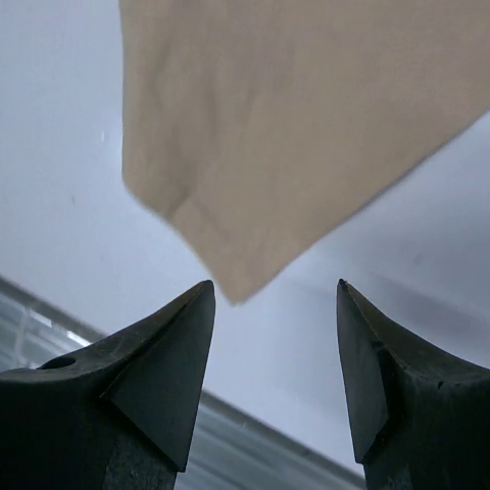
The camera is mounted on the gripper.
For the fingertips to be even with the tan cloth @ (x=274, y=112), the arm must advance 99 mm.
